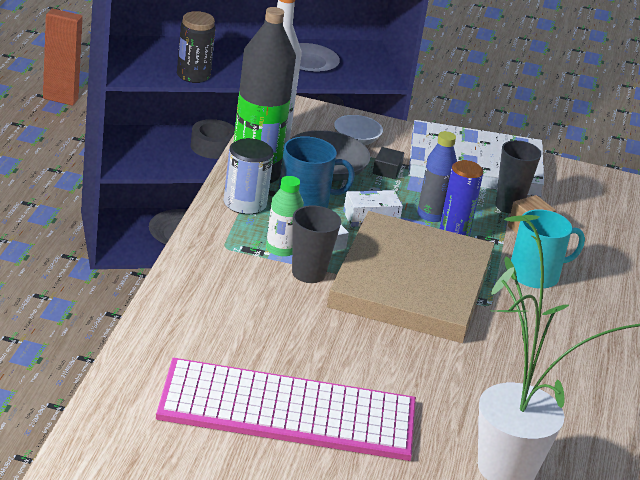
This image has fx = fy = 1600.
Q1. Estimate the camera's range to the bottle @ (283,216). In m, please. Leave out the unit.
A1. 2.55

Q2. Say the depth of the surface at (225,372). In m, please. Leave out the unit.
A2. 2.29

Q3. Distance of the surface at (32,273) from the lens, in m? Leave out the unit.
A3. 3.92

Q4. I'm wondering how far the block @ (388,163) is from the keyboard @ (288,408). In m, please. Leave out the unit.
A4. 0.70

